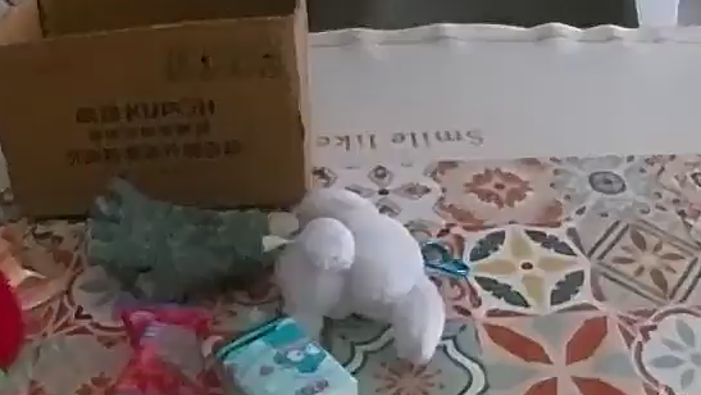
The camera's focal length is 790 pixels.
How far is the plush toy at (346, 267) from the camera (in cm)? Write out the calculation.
Actual size ≈ 9.4 cm
Edge pixels: (284, 251), (437, 291)
Size in pixels = √((437 − 284)² + (291 − 251)²) = 158 px
Depth = focal length × actual size / size in pixels = 790 × 9.4 / 158 = 47.0 cm
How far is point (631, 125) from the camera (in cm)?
66.7
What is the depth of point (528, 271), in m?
0.517
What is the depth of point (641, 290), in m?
0.492
